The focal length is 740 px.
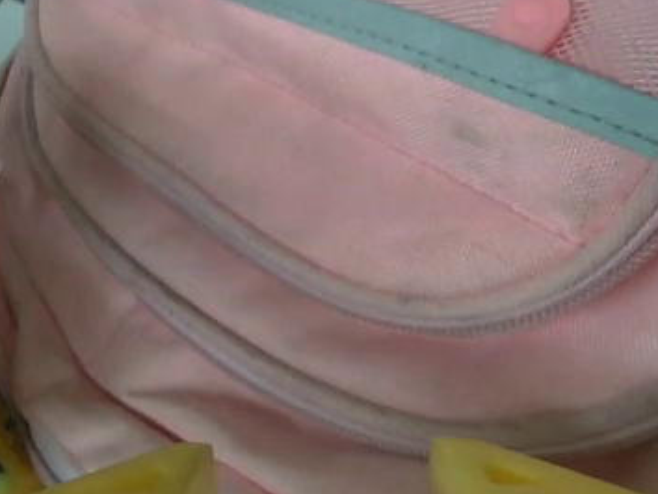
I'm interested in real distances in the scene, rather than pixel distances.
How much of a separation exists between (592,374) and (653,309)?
16 millimetres

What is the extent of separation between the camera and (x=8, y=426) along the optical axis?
20.9cm

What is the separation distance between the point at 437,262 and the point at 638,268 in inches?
1.42

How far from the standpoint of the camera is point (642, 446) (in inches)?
5.36

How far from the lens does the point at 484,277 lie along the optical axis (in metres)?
0.14

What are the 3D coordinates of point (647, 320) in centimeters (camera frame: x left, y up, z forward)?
(-5.6, -1.3, 13.2)

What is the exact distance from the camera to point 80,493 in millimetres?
76

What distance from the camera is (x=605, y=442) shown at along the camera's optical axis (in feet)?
0.44

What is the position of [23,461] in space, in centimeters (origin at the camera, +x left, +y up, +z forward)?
(8.3, -5.8, 19.8)

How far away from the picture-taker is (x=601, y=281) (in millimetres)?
131

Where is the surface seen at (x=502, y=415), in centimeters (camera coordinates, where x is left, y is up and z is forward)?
(-3.3, -3.2, 14.4)

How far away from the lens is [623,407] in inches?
5.23

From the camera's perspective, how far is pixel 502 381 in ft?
0.47

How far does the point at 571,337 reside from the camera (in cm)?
13.8
